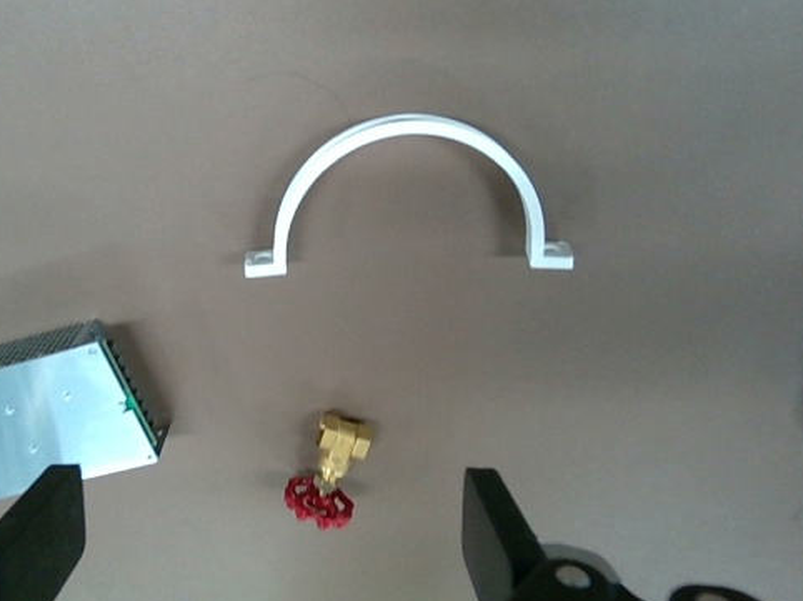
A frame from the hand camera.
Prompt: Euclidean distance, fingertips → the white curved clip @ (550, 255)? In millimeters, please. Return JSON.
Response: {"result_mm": 283}

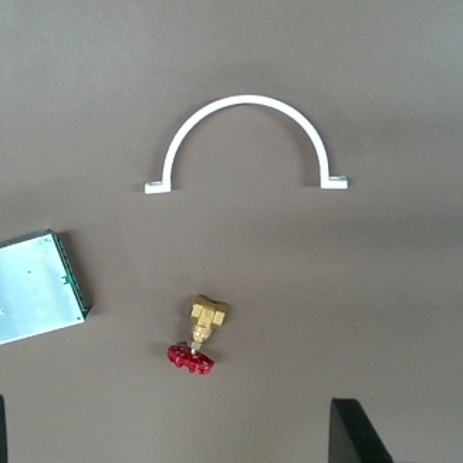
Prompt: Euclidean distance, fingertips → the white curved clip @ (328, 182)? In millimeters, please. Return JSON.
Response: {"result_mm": 412}

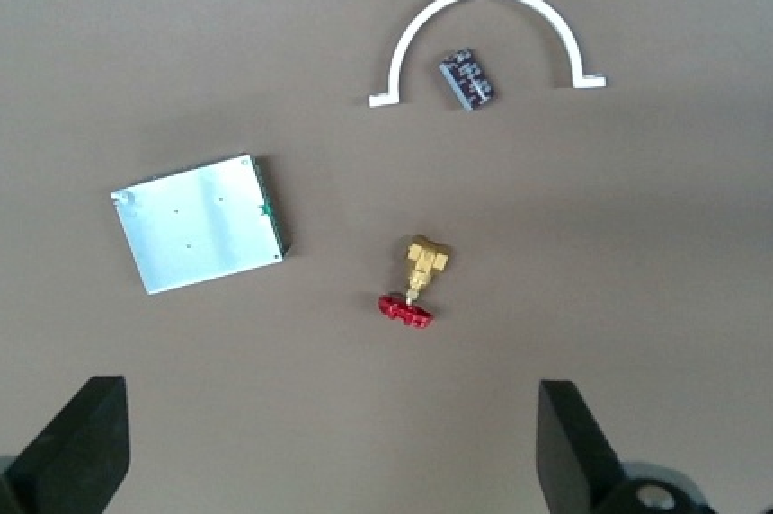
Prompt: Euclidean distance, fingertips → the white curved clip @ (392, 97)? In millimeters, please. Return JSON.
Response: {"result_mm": 446}

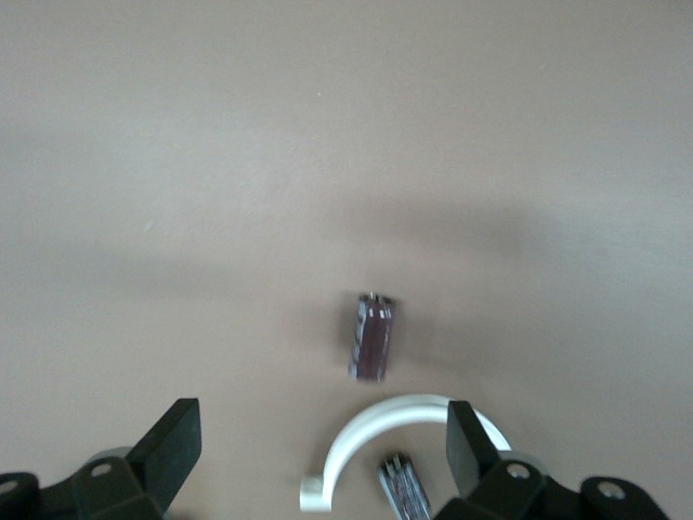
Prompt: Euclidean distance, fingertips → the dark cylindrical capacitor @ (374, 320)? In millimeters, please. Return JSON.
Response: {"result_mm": 149}

